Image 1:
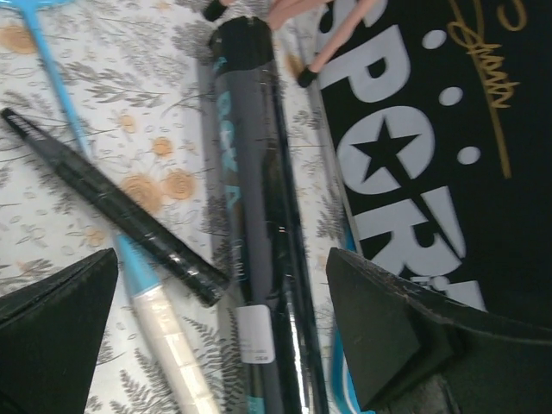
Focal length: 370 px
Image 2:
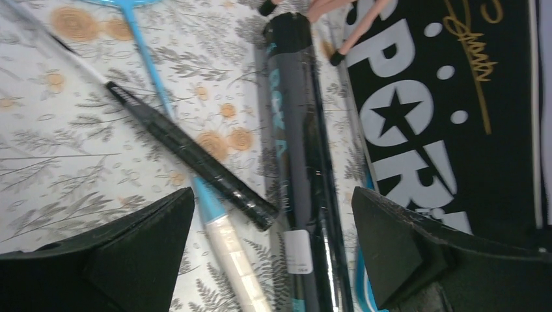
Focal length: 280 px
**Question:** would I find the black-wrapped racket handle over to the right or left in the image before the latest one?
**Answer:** left

